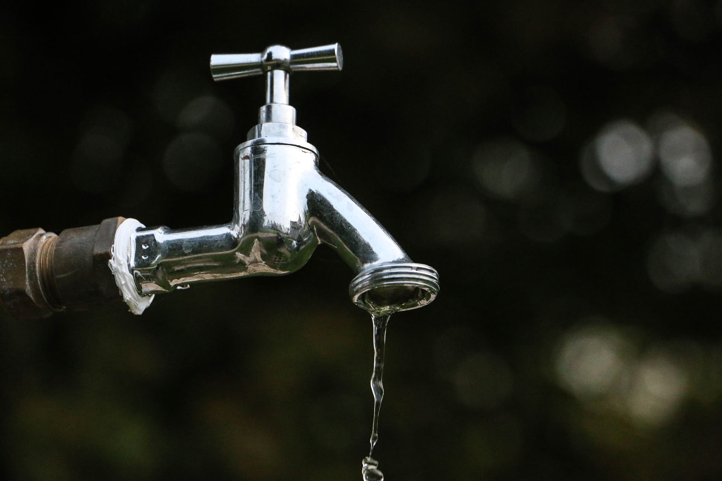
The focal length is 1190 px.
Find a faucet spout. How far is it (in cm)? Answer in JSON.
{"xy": [284, 233], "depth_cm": 35.2}
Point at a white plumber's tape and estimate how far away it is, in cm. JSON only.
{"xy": [125, 267], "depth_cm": 35.7}
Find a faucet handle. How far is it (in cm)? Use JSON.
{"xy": [276, 61], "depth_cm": 36.5}
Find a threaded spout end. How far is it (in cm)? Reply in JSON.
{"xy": [394, 287], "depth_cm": 33.1}
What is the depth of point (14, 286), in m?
0.36
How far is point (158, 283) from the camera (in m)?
0.36
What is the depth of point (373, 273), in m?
0.33
